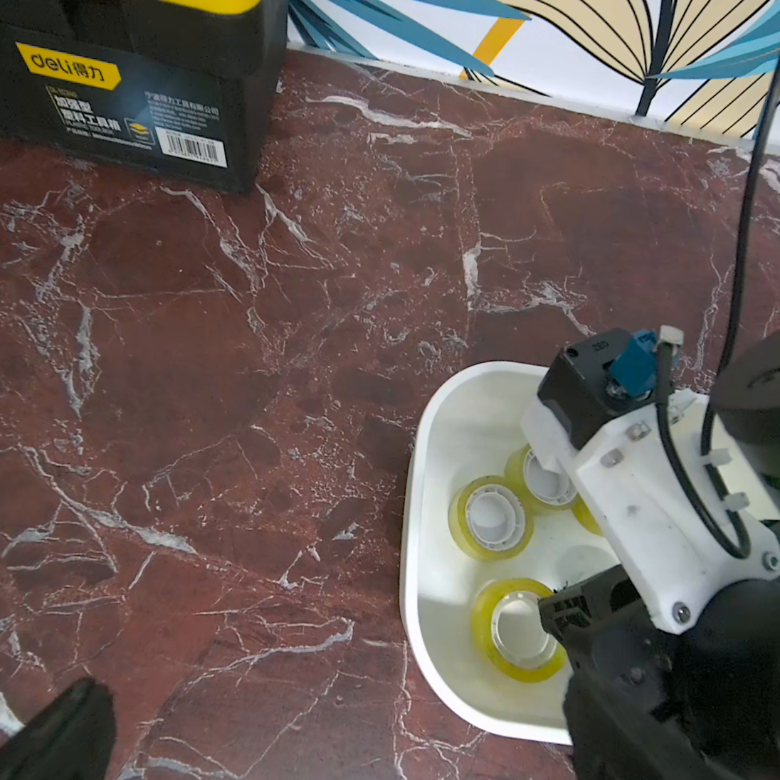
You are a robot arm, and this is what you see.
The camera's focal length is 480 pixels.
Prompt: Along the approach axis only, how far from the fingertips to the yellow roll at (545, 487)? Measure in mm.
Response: roughly 180 mm

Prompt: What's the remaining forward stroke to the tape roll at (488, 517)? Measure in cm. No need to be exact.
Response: roughly 17 cm

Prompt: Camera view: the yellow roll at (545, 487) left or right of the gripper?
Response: right

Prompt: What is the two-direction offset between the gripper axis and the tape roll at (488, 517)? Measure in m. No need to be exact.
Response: right: 0.09 m and down: 0.09 m

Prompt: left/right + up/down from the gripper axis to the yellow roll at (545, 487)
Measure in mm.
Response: right: 125 mm and down: 75 mm

